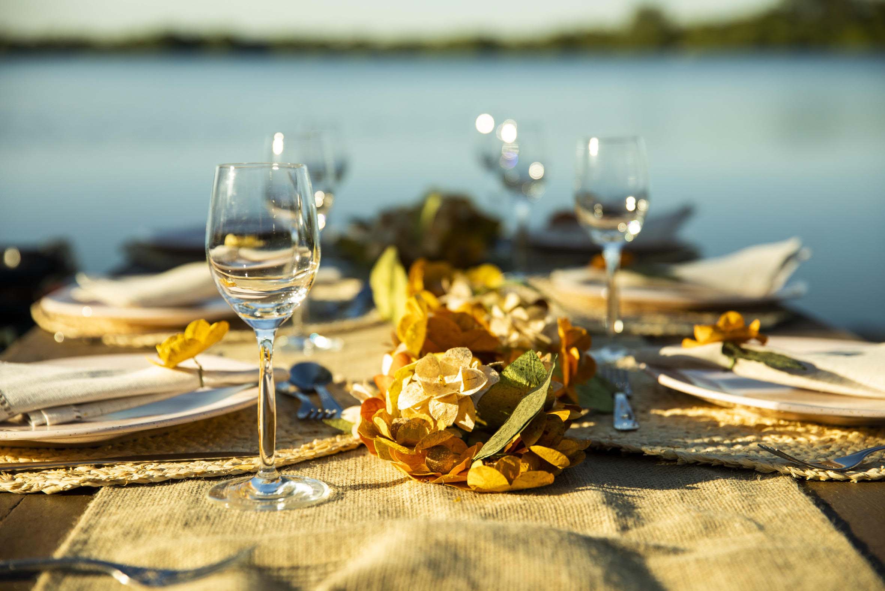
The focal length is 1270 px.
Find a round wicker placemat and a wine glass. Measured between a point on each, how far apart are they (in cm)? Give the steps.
Round wicker placemat: pixel (158, 334), depth ≈ 119.0 cm
Wine glass: pixel (265, 298), depth ≈ 82.3 cm
Gap in the image plane ≈ 15.5 cm
Depth gap = 119.0 - 82.3 = 36.7 cm
Total distance = sqrt(gap in the image plane^2 + depth gap^2) = sqrt(15.5^2 + 36.7^2) = 39.8 cm
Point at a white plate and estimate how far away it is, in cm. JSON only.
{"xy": [667, 292], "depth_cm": 128.9}
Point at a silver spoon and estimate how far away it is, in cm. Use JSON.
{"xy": [315, 384], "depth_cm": 101.8}
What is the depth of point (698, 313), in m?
1.27
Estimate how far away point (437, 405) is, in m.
0.84
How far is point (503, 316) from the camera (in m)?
0.95
